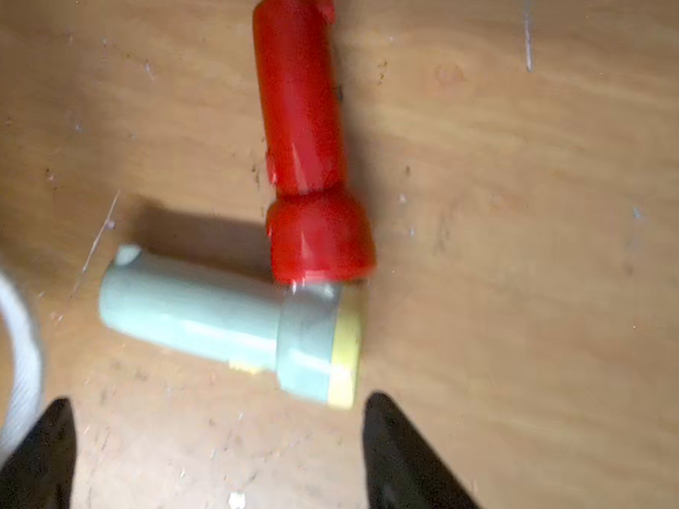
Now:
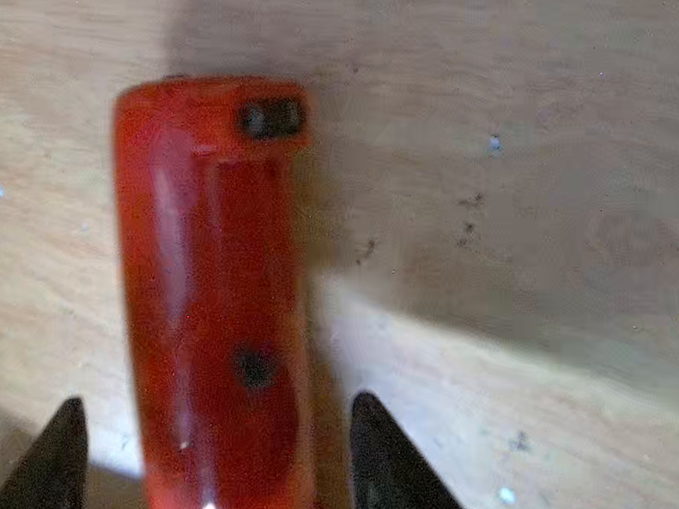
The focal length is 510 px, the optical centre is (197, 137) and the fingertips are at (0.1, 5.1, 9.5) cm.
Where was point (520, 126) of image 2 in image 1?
[400, 31]
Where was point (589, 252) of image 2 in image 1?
[430, 82]
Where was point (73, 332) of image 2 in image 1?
[188, 148]
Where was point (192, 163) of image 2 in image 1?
[292, 15]
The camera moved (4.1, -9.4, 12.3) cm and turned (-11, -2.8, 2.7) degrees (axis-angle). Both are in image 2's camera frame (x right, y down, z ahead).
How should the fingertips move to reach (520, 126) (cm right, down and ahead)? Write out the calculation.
Same point in image 1: (400, 31)
Lens distortion: small, but non-square pixels can throw off triangulation
Estimated depth ≈ 10.2 cm
Right of the camera = (x − centre x) × depth / focal length = (520 − 197) × 10.2 / 510 = 6.5 cm
Down from the camera = (y − centre y) × depth / focal length = (126 − 137) × 10.2 / 510 = -0.2 cm
Offset = (right, down, depth) − fingertips = (6.5, -0.2, 10.2) − (0.1, 5.1, 9.5) = (6.4, -5.3, 0.7) cm
Between the fingers? no
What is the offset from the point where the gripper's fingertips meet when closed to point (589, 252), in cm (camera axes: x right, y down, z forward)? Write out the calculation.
Same point in image 1: (430, 82)
Lens distortion: small
Corrected for the turn = (430, 82) rotated by (11, 2.8, -2.7) degrees = (466, -36)
Parallax in y = -36 − 252 = -288 px
Pixels from centre = -36 − 137 = -173 px
Depth = (focal length × move down − pixels from centre × move ahead) / parallax = (510 × (-9.4) − (-173) × 12.3) / (-288) = (-4794 − (-2127.9)) / (-288) = -2666.1 / (-288) = 9.3 cm
Right of the camera = (x − centre x) × depth / focal length = (589 − 197) × 9.3 / 510 = 7.1 cm
Down from the camera = (y − centre y) × depth / focal length = (252 − 137) × 9.3 / 510 = 2.1 cm
Offset = (right, down, depth) − fingertips = (7.1, 2.1, 9.3) − (0.1, 5.1, 9.5) = (7.0, -3.0, -0.2) cm
Between the fingers? no
